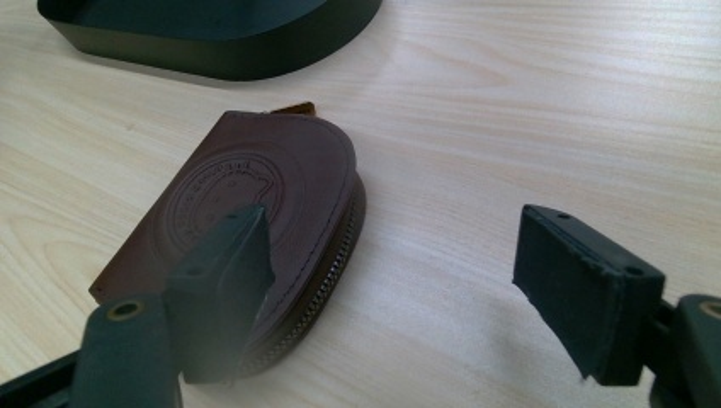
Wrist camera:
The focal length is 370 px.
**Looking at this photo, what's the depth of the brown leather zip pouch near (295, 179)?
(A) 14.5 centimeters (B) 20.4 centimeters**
(A)

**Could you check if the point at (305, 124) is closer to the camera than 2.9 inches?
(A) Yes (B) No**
(B)

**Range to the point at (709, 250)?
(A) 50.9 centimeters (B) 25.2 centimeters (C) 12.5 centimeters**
(C)

